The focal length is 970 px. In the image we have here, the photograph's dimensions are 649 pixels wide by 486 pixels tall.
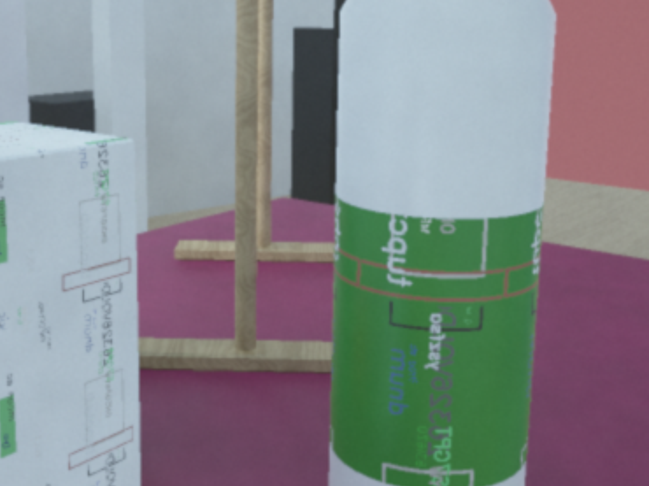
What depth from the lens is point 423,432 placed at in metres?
0.401

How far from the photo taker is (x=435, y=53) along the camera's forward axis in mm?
364

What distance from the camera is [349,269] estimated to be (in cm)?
40.6

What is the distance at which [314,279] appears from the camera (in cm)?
83.7

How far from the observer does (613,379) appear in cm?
63.7
